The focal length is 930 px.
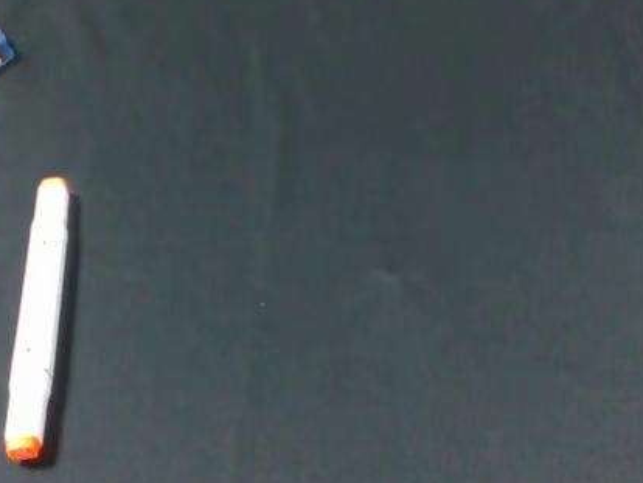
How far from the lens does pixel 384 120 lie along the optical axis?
519 mm

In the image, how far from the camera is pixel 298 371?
0.416 meters

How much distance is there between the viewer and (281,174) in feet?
1.629

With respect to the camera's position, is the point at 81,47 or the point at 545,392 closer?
the point at 545,392

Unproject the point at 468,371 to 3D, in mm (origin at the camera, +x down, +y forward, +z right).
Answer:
(57, 411, 64)

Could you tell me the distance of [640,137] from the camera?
19.60 inches

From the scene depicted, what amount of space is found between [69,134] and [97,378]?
0.168m

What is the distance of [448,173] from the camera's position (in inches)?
19.28

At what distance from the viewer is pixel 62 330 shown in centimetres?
43.9

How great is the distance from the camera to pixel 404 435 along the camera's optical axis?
393 mm

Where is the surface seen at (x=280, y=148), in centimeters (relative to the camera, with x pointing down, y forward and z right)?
(-5.1, 51.0, -2.3)

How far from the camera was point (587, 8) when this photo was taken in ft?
1.875

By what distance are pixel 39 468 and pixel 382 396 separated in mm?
148

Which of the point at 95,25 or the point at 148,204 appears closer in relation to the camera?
the point at 148,204

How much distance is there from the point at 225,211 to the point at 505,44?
0.201m

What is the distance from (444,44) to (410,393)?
0.241 metres

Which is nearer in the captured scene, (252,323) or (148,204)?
(252,323)

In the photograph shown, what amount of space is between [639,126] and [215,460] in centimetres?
28.5

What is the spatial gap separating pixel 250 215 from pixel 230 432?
12.4 centimetres

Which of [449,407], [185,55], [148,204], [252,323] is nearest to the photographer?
[449,407]

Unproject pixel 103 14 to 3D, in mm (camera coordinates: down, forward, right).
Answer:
(-146, 600, -140)

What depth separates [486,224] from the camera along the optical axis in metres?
0.465

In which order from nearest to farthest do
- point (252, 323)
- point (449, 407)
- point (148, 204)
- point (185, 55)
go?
point (449, 407) < point (252, 323) < point (148, 204) < point (185, 55)
